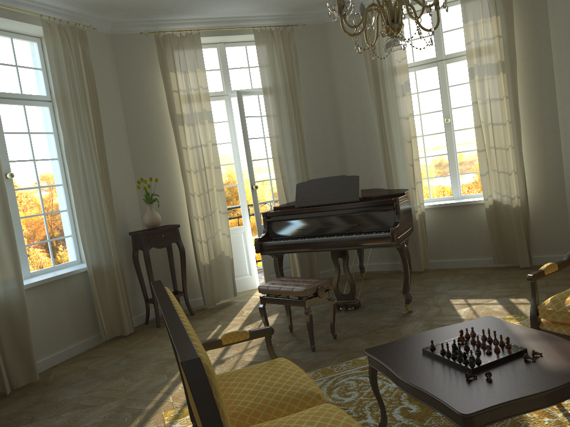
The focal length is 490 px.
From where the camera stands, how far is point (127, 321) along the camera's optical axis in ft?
18.0

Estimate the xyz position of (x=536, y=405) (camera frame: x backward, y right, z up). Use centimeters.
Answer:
(-207, 105, -81)

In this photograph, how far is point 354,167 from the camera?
6.87 m

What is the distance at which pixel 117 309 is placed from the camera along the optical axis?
17.9 feet

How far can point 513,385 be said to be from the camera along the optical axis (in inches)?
84.5

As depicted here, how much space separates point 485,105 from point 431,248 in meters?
1.93

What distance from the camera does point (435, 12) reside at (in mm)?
6390

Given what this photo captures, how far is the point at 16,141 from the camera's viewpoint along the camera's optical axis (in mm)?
5084

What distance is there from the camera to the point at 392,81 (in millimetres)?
6277

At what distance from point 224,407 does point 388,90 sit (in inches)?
220

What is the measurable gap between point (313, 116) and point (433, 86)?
164 cm

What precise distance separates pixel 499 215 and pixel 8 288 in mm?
5354

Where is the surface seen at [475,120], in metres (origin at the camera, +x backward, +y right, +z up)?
(-5.93, 2.29, 1.12)

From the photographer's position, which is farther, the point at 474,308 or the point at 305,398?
the point at 474,308

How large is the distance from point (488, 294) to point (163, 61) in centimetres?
454

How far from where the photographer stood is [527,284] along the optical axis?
524cm

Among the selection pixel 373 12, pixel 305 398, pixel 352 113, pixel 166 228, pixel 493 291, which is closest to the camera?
pixel 305 398

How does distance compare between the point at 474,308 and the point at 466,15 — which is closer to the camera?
the point at 474,308

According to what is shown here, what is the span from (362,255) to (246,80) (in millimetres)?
2861

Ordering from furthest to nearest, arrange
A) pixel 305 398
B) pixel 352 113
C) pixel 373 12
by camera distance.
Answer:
pixel 352 113, pixel 373 12, pixel 305 398

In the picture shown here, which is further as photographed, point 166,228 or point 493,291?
point 166,228

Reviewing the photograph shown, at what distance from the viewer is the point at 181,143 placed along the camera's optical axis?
240 inches

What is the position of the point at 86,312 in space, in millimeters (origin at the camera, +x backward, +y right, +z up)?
(-5264, -2122, -1054)
